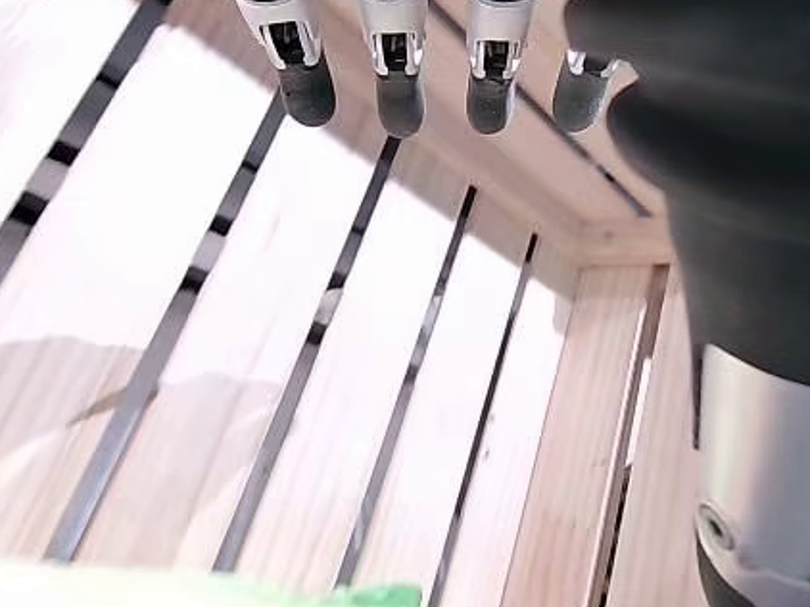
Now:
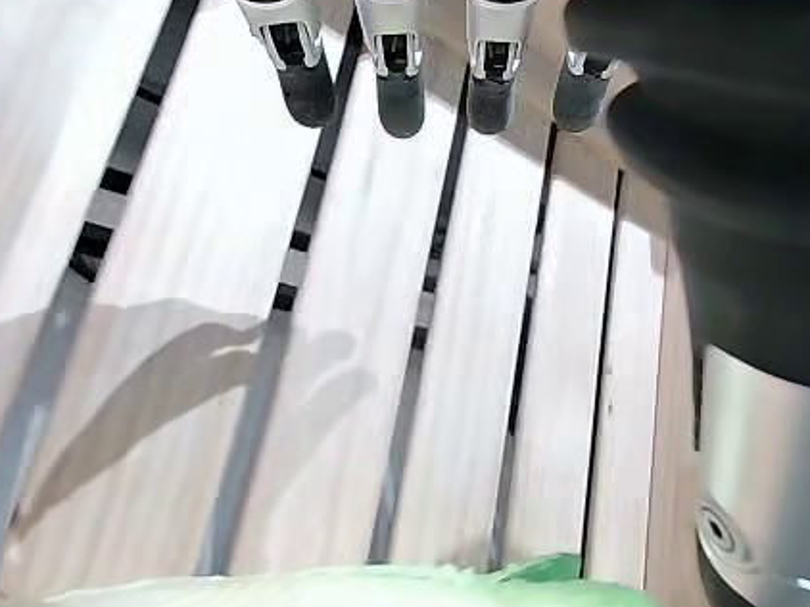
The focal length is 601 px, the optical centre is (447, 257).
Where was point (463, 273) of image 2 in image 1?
[353, 322]
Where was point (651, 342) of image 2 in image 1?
[538, 400]
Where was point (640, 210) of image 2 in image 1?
[548, 272]
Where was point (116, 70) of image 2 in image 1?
[47, 110]
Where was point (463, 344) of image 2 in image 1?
[345, 382]
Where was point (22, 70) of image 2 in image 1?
out of view
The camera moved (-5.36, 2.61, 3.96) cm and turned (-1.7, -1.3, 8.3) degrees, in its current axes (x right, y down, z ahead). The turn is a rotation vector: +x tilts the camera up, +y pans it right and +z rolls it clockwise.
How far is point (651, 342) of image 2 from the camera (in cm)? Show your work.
Match in image 1: (538, 400)
Lens distortion: small
With the camera's turn undone = (538, 400) rotated by (1.7, 1.3, -8.3) degrees = (570, 366)
Parallax in x = 570 - 651 = -81 px
Pixels from centre = 570 - 447 = 123 px
Depth = (focal length · move right - pixels from centre · move ahead) / parallax = (601 · (-5.36) - 123 · 3.96) / (-81) = (-3221.36 - 487.08) / (-81) = -3708.44 / (-81) = 45.8 cm
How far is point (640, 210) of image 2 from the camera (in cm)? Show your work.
Match in image 1: (548, 272)
Lens distortion: small
With the camera's turn undone = (548, 272) rotated by (1.7, 1.3, -8.3) degrees = (562, 238)
Parallax in x = 562 - 640 = -78 px
Pixels from centre = 562 - 447 = 115 px
Depth = (focal length · move right - pixels from centre · move ahead) / parallax = (601 · (-5.36) - 115 · 3.96) / (-78) = (-3221.36 - 455.4) / (-78) = -3676.76 / (-78) = 47.1 cm
